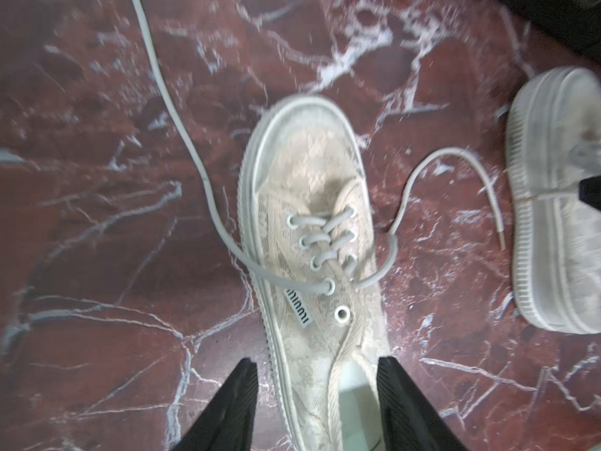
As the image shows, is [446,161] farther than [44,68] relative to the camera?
Yes

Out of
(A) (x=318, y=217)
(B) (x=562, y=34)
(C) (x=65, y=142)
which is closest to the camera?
(A) (x=318, y=217)

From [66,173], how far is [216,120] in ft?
0.35

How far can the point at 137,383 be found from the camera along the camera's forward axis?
0.18m

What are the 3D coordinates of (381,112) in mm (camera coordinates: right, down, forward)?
(80, -103, 241)

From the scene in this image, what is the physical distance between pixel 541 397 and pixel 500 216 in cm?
18.4

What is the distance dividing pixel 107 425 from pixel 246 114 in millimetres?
231

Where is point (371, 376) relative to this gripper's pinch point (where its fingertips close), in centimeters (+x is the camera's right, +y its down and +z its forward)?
(3.7, 3.5, 5.6)

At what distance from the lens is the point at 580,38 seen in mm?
285

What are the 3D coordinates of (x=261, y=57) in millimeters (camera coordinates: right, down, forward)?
(-33, -136, 221)

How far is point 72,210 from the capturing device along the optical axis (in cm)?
18.5

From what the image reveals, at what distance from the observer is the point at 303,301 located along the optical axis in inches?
6.00

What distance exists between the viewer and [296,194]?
0.562 feet

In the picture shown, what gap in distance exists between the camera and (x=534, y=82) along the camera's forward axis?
251 mm

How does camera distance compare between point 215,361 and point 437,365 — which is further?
point 437,365

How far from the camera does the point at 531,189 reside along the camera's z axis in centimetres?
24.1

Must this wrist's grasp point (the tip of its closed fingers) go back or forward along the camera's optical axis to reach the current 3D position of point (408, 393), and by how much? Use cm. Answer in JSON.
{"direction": "back", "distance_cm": 2.3}

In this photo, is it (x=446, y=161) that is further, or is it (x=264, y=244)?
(x=446, y=161)

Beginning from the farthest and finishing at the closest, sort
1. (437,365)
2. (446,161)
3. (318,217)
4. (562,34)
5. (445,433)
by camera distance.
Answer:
(562,34) > (446,161) > (437,365) > (318,217) > (445,433)

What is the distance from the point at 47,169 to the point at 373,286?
23.4 centimetres

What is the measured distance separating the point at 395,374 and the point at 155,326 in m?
0.17

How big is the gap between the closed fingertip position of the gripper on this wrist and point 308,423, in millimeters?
79

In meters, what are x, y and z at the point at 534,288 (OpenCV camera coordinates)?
(0.231, 0.058, 0.234)

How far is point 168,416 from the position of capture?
18.6cm

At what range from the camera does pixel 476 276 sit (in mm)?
247

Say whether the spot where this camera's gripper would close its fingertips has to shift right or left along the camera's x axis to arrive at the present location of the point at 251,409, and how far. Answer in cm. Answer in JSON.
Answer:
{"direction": "left", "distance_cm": 2.3}

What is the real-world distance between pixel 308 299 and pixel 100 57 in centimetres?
22.3
